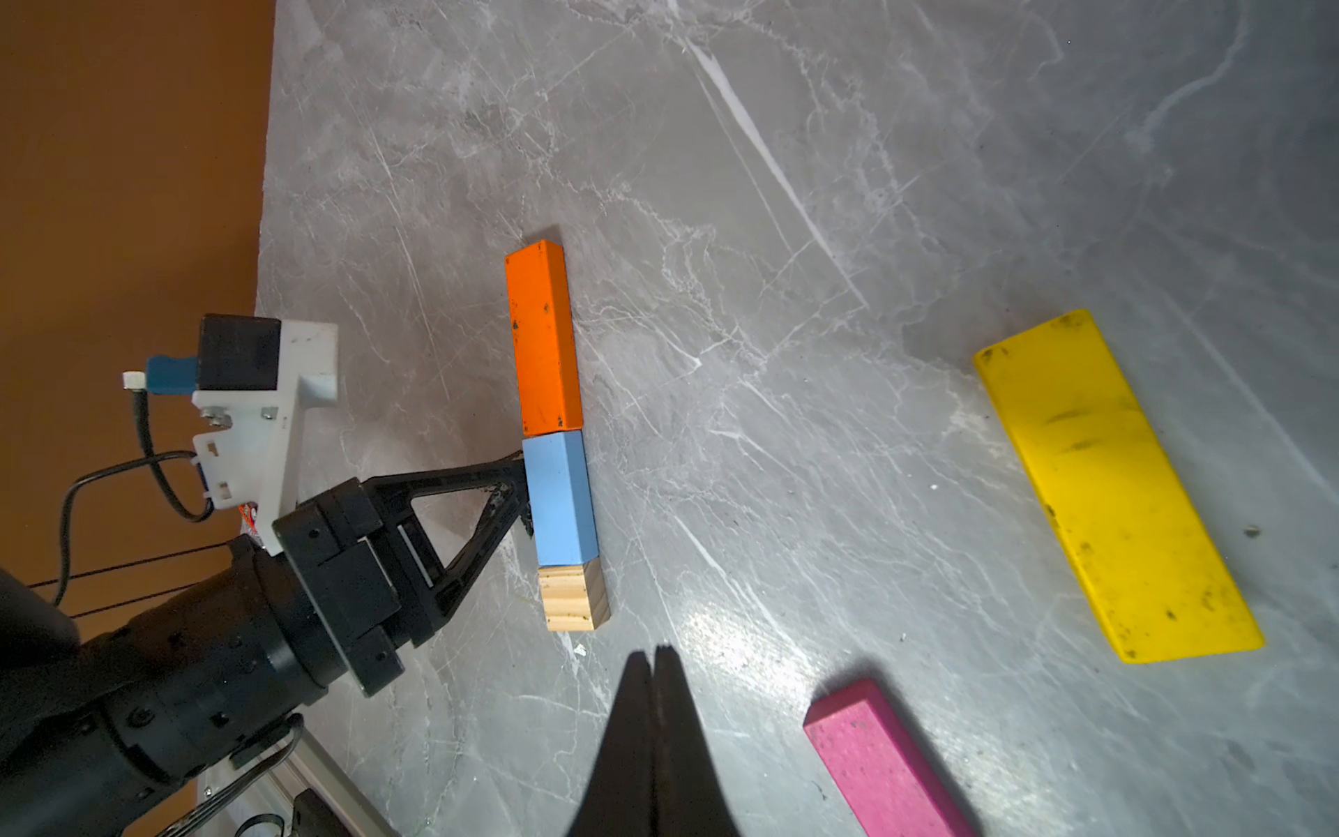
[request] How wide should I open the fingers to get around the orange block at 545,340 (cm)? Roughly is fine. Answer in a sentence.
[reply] To grasp the orange block at 545,340, the gripper must open about 3 centimetres.
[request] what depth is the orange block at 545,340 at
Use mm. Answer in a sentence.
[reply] From the viewpoint of this photo, the orange block at 545,340 is 231 millimetres away.
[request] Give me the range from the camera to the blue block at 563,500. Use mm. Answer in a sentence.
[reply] Looking through the camera, the blue block at 563,500 is about 228 millimetres away.
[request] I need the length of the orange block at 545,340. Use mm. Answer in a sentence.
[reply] At full length, the orange block at 545,340 measures close to 87 millimetres.
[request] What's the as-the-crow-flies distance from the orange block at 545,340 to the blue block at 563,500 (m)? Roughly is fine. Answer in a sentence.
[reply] The orange block at 545,340 and the blue block at 563,500 are 0.07 metres apart.
